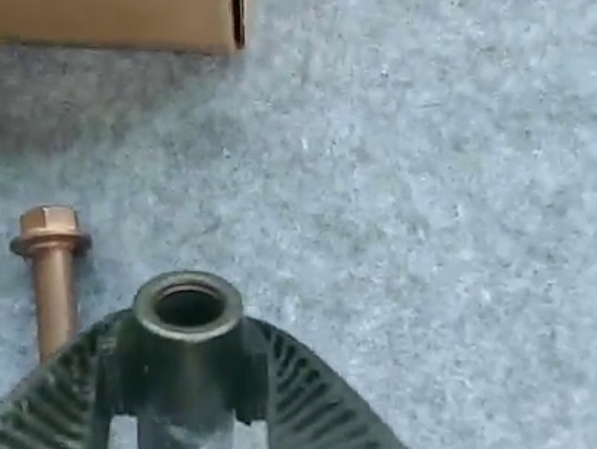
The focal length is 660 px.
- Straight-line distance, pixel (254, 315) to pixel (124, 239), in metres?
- Around 0.041 m, point to point.
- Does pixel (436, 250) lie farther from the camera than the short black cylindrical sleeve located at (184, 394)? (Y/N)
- Y
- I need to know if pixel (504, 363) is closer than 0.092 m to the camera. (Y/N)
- N
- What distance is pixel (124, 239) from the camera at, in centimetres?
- Roughly 17.5 cm from the viewpoint.
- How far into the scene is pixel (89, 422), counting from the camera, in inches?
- 3.7 in, roughly.
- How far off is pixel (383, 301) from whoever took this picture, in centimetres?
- Maybe 17.2 cm.
